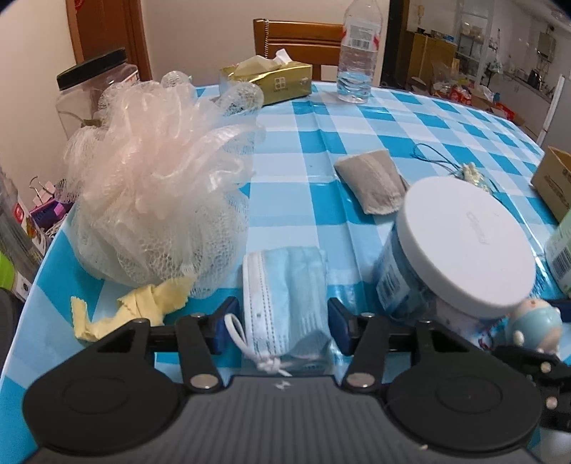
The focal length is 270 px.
Input: Ranking the grey pouch at pixel x=375, y=183 and the checked tablecloth at pixel x=303, y=171 by distance from the camera, which comes out farther?
Output: The checked tablecloth.
Input: What's the camera's distance to pixel x=144, y=85 in millimetres?
Output: 132 mm.
Input: Would you say the black-lidded jar at pixel x=95, y=89 sits under 80 mm away from the camera? (yes/no)
Output: No.
Input: Is pixel x=267, y=343 nearer the camera than pixel x=383, y=79, or is it the reverse?
Output: Pixel x=267, y=343.
Input: Quick check: how far is the checked tablecloth at pixel x=303, y=171 from the grey pouch at pixel x=375, y=183 in millimetres?
Output: 76 mm.
Input: What is the distance between the camera and the folded light-blue face mask at pixel x=285, y=292 in millimetres?
Output: 126 mm.
Input: Who is nearer to the camera, pixel x=110, y=186 or pixel x=89, y=71?
Output: Pixel x=110, y=186.
